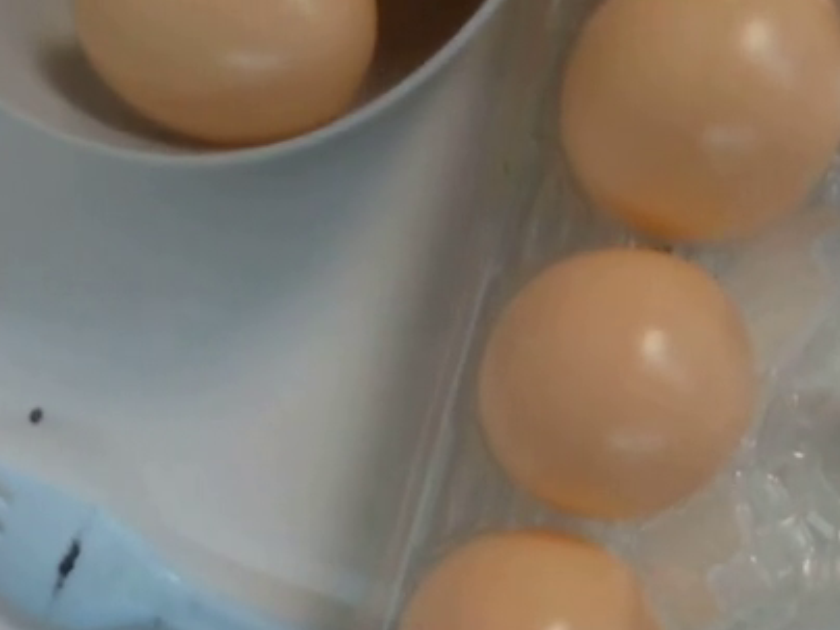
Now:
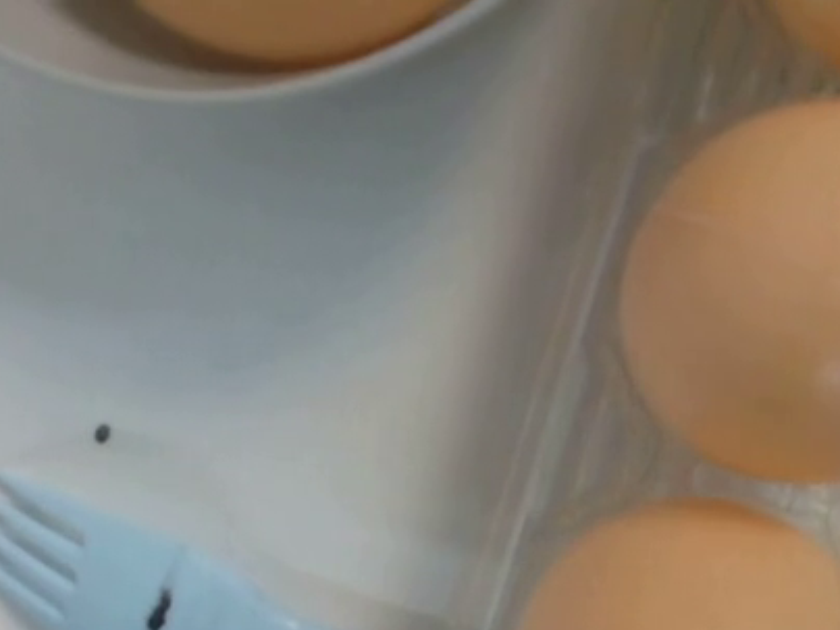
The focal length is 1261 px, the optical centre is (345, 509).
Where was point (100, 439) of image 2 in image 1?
[34, 420]
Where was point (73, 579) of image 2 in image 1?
[0, 530]
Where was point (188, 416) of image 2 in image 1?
[107, 407]
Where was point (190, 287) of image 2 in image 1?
[118, 304]
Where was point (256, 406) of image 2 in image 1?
[163, 403]
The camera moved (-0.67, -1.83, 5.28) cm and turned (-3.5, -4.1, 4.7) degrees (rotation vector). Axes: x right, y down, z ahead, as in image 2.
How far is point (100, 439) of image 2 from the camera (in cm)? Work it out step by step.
Same point in image 1: (34, 420)
Lens distortion: small
Corrected for the turn = (34, 420) rotated by (3.5, 4.1, -4.7) degrees = (117, 366)
Parallax in y = 366 - 439 = -73 px
Pixels from centre = 366 - 509 = -143 px
Depth = (focal length * move down - pixels from centre * move ahead) / parallax = (1261 * (-1.83) - (-143) * 5.28) / (-73) = (-2307.63 - (-755.04)) / (-73) = -1552.59 / (-73) = 21.3 cm
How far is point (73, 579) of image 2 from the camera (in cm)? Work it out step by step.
Same point in image 1: (0, 530)
Lens distortion: small
Corrected for the turn = (0, 530) rotated by (3.5, 4.1, -4.7) degrees = (95, 477)
Parallax in y = 477 - 579 = -102 px
Pixels from centre = 477 - 509 = -32 px
Depth = (focal length * move down - pixels from centre * move ahead) / parallax = (1261 * (-1.83) - (-32) * 5.28) / (-102) = (-2307.63 - (-168.96)) / (-102) = -2138.67 / (-102) = 21.0 cm
